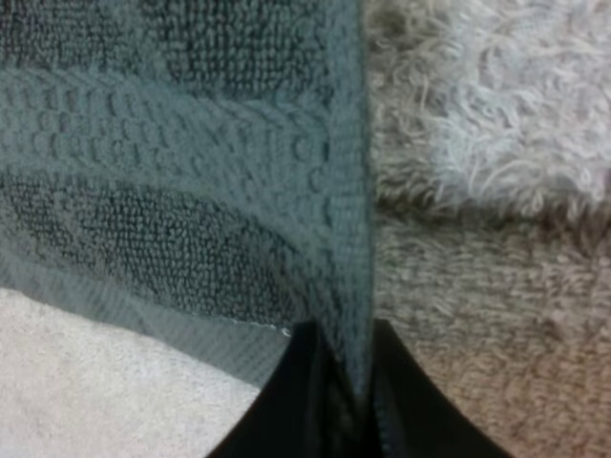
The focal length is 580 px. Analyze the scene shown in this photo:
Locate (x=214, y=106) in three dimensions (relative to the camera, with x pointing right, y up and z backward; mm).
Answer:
(-19, 26, -116)

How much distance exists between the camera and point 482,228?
102mm

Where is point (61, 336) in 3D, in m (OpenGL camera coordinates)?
(-0.078, -0.031, -0.183)

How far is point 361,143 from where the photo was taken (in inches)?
4.07

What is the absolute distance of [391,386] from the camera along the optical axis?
0.082m

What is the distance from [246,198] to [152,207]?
0.093ft

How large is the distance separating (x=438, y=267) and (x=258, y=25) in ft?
0.182

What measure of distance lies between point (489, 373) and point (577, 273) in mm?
27

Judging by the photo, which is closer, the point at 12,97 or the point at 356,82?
the point at 356,82

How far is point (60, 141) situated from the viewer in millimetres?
141

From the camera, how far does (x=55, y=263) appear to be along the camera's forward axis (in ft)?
0.545

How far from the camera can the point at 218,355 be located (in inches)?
5.88

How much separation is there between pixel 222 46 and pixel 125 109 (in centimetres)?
3.1

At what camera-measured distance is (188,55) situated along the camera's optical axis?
11.4 cm

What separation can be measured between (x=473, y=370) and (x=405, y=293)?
0.77 inches

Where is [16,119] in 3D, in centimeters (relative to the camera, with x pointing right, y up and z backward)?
(-7.4, 2.9, -14.6)

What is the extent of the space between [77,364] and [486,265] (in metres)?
0.136

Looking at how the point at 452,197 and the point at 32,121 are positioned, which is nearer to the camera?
the point at 452,197

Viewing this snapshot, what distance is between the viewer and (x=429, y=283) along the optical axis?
0.365 ft

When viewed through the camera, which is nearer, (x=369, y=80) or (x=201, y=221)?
(x=369, y=80)

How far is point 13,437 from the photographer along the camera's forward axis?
0.224m
